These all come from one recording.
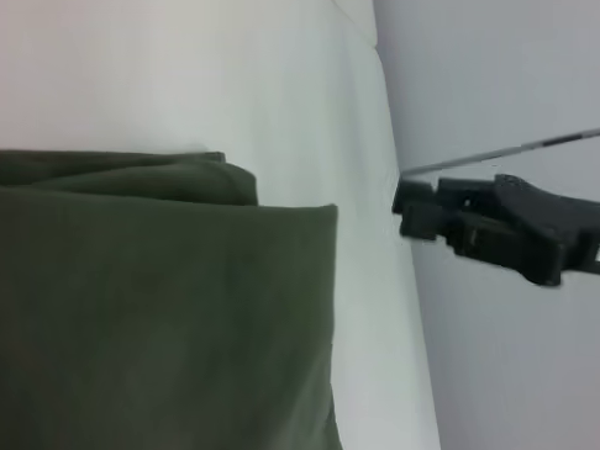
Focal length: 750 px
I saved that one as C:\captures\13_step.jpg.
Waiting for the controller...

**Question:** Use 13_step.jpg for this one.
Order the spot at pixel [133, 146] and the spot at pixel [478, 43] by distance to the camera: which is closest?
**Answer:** the spot at pixel [133, 146]

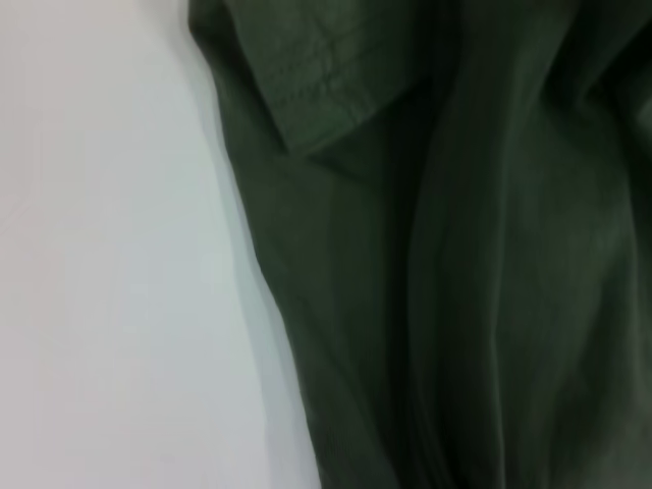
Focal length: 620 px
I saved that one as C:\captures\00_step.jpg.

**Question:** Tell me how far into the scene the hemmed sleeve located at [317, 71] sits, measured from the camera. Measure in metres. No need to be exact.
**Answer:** 0.14 m

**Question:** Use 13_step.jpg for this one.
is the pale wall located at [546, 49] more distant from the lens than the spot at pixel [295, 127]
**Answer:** yes

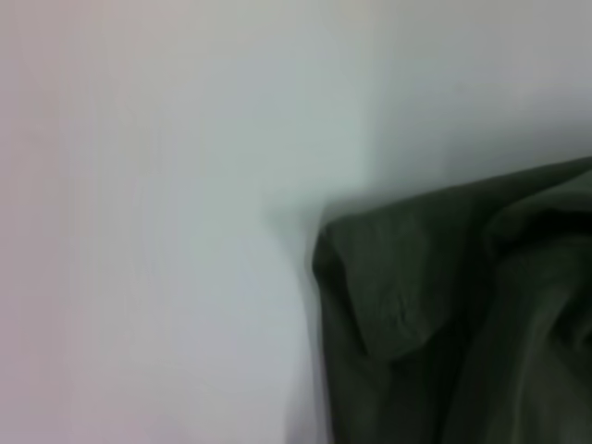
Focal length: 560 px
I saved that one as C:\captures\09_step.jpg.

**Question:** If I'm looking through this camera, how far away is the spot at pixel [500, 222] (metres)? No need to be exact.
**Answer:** 0.20 m

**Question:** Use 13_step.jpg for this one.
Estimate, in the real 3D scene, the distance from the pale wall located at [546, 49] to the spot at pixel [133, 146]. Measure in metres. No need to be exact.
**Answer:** 0.60 m

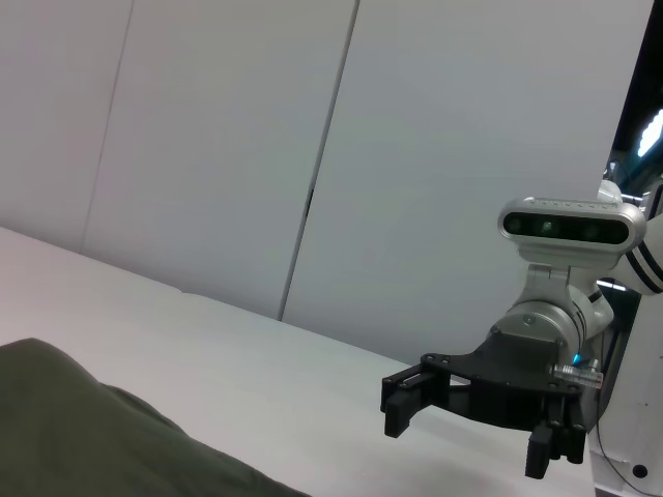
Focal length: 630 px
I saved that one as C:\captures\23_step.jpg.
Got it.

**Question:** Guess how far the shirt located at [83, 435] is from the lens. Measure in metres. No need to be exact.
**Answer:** 0.28 m

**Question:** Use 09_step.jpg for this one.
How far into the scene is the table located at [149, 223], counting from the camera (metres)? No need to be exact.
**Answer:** 0.18 m

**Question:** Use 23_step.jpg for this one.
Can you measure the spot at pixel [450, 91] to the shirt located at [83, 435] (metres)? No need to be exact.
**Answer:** 0.70 m

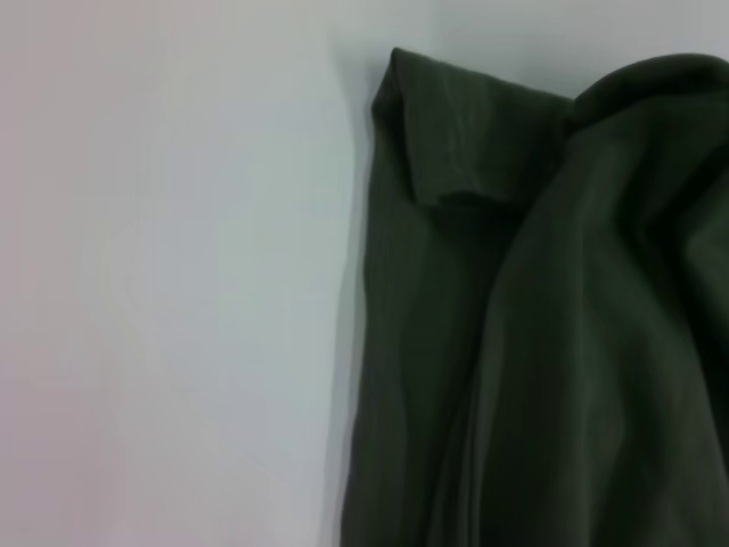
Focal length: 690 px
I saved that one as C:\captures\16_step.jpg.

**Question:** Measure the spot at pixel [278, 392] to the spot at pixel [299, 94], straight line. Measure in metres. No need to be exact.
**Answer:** 0.10 m

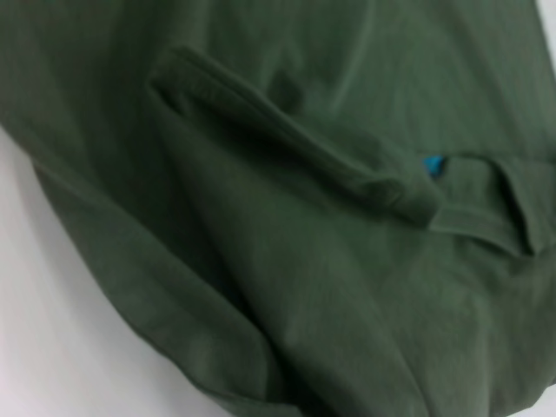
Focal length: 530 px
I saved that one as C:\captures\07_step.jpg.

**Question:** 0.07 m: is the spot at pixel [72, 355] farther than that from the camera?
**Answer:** yes

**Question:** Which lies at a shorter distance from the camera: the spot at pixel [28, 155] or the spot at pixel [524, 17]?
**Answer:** the spot at pixel [28, 155]

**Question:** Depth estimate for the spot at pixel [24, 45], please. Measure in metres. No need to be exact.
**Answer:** 0.18 m

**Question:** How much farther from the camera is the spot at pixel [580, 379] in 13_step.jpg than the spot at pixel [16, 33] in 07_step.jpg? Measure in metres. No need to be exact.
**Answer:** 0.62 m

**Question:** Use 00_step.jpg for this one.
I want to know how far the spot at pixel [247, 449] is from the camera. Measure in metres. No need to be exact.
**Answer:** 0.16 m

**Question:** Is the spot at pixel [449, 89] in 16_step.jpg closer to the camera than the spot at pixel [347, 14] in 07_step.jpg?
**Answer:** yes

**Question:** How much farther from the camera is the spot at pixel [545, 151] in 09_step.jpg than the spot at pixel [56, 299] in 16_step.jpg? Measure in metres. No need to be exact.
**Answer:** 0.07 m

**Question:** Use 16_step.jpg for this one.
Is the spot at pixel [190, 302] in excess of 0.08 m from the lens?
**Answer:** yes

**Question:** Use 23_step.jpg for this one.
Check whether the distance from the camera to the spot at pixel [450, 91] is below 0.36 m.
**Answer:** no

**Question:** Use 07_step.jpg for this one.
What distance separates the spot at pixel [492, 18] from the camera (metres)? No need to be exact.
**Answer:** 0.39 m

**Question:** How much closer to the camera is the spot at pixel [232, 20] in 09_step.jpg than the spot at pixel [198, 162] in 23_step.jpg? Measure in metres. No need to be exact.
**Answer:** 0.77 m

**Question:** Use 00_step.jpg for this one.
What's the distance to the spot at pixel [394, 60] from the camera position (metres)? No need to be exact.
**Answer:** 0.15 m

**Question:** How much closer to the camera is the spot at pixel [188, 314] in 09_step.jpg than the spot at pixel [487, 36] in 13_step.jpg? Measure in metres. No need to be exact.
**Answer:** 0.66 m

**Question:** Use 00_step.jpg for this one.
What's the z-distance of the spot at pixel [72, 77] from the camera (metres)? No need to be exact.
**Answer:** 0.14 m

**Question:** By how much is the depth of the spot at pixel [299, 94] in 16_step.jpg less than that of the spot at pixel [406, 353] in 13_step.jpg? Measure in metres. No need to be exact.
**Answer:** 0.51 m

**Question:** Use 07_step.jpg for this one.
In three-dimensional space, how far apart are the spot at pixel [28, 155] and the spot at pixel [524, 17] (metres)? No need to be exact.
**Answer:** 0.41 m

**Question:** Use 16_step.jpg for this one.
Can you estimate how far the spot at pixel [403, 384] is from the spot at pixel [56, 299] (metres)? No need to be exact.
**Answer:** 0.09 m

